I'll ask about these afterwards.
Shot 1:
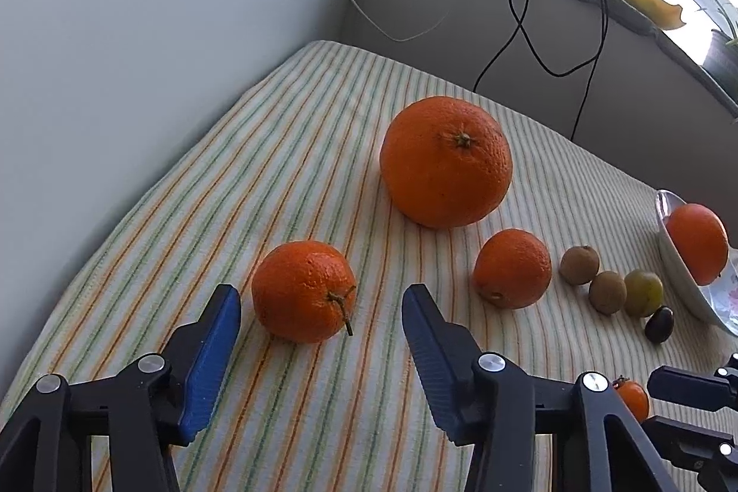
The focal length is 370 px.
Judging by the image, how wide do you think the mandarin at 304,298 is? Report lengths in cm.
About 3.5 cm across.

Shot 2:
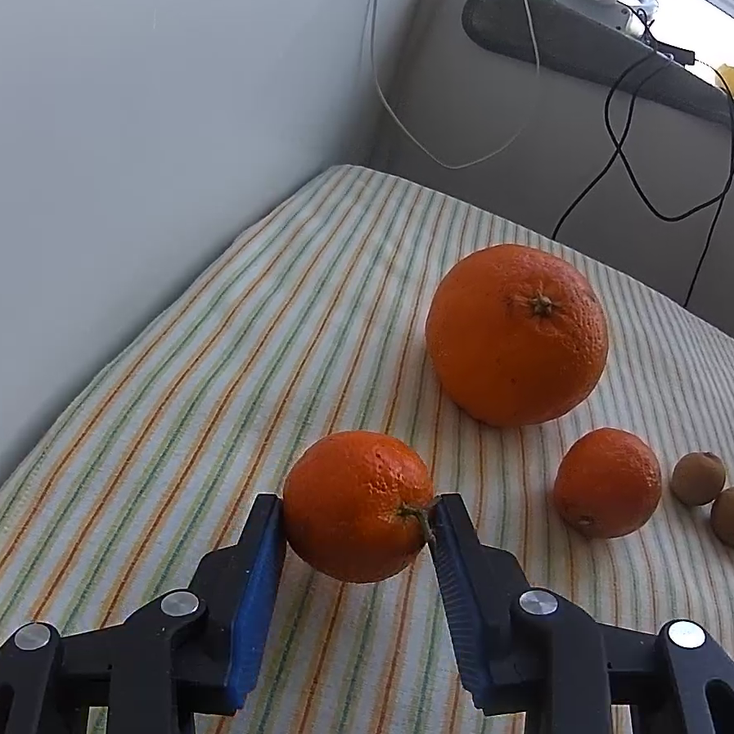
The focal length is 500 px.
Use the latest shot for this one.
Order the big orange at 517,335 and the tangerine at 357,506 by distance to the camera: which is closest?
The tangerine is closer.

